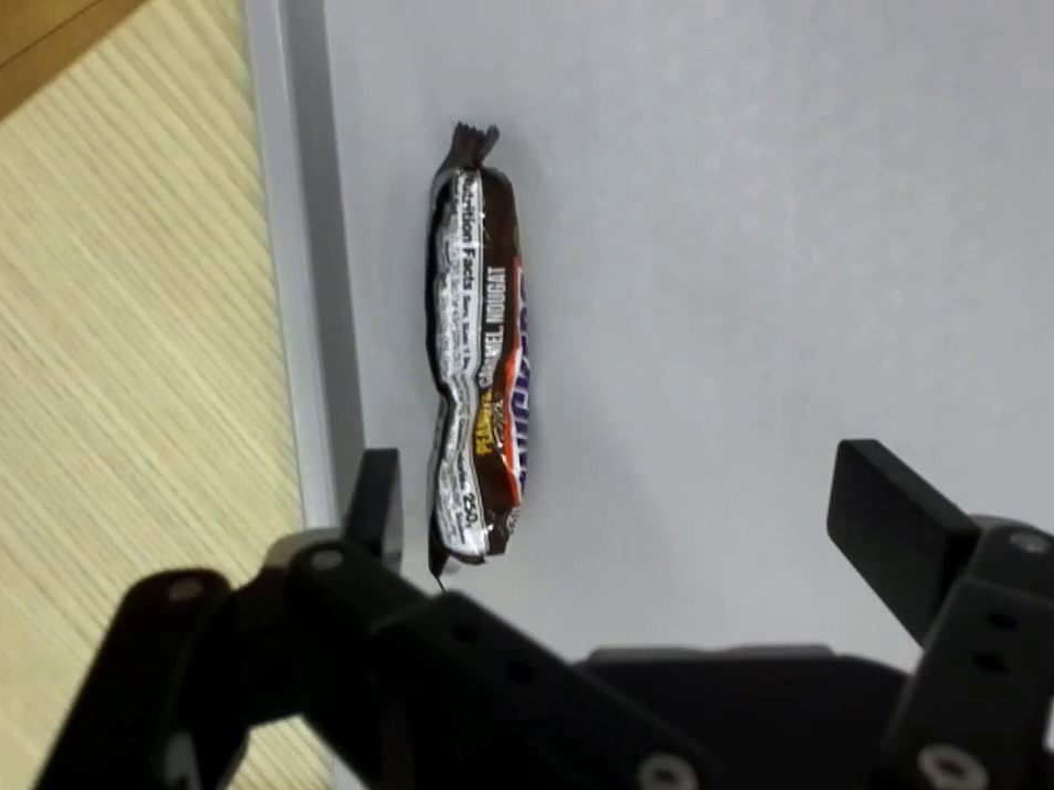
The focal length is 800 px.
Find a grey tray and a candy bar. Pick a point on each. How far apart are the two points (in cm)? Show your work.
Grey tray: at (766, 241), depth ~ 25.2 cm
Candy bar: at (475, 362), depth ~ 23.3 cm
Difference across the image ~ 9.9 cm
Depth difference = 25.2 - 23.3 = 1.9 cm
Straight-line distance = sqrt(difference across the image**2 + depth difference**2) = sqrt(9.9**2 + 1.9**2) = 10.1 cm
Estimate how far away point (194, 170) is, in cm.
24.6
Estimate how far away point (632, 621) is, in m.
0.285
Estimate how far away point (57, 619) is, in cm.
28.3
